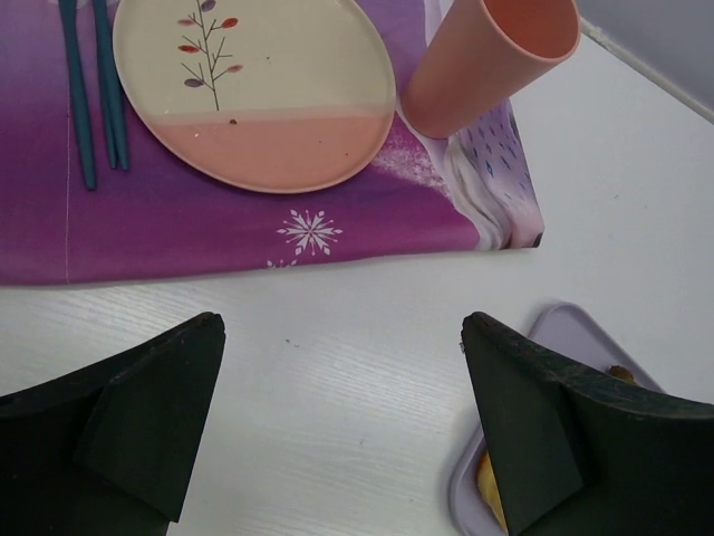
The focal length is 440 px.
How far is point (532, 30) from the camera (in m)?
0.317
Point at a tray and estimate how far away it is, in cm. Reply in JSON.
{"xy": [566, 329], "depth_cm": 39.6}
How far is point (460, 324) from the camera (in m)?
0.356
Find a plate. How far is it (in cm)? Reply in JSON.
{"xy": [271, 94], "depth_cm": 32.6}
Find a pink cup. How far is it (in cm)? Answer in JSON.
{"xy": [492, 47], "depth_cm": 27.4}
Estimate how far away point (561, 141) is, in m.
0.457
